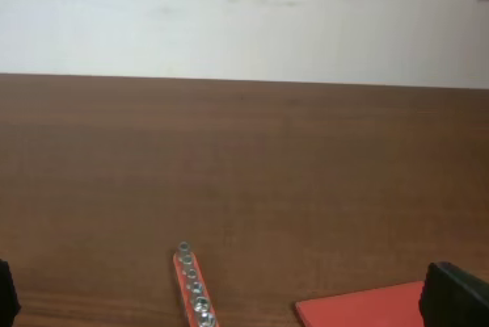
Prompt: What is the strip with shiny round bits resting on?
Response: A brown wooden surface

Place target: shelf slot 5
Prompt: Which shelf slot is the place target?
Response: The place target is shelf slot 5.

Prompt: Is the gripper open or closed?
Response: The gripper is open, with its dark fingers far apart.

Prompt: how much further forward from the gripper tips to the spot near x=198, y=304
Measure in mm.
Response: 129

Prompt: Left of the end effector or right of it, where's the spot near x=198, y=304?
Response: left

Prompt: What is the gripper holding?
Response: Nothing that can be seen

